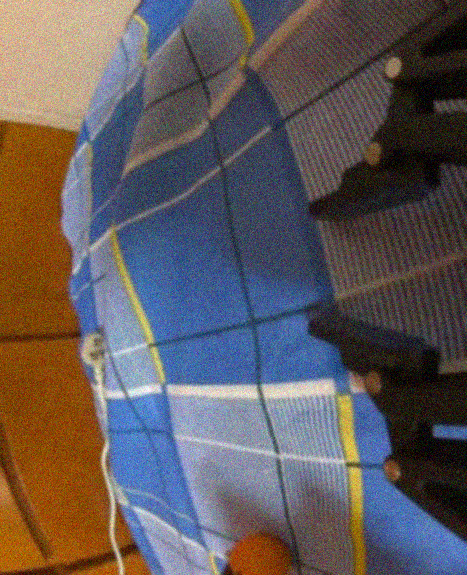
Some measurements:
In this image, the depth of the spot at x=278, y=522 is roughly 0.143 m.
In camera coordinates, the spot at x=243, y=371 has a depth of 0.161 m.
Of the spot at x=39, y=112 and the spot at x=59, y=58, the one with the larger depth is the spot at x=39, y=112.
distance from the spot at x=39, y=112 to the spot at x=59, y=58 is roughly 0.129 m
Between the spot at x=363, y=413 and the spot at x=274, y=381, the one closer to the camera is the spot at x=363, y=413.
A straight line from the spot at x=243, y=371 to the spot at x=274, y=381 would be 0.022 m long.
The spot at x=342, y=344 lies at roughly 0.092 m from the camera.
